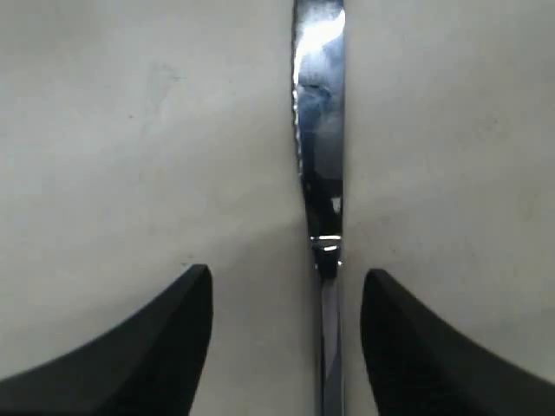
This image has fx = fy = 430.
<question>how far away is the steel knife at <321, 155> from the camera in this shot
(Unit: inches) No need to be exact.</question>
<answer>6 inches.</answer>
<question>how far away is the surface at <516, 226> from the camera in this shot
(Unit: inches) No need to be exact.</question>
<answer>6 inches.</answer>
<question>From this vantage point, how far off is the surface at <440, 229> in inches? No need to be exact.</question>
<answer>6 inches.</answer>
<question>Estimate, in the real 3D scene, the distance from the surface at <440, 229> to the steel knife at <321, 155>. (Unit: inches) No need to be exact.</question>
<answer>2 inches.</answer>
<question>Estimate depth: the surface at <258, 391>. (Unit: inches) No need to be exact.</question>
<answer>6 inches.</answer>
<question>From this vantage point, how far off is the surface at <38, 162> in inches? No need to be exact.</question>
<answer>6 inches.</answer>
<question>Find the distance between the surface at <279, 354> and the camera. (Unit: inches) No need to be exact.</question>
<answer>6 inches.</answer>
